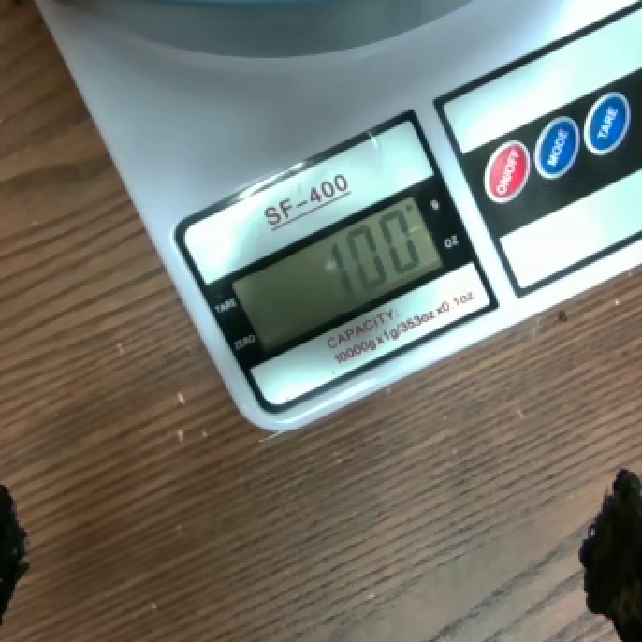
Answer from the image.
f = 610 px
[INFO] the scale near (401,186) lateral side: right
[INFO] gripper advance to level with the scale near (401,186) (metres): 0.083
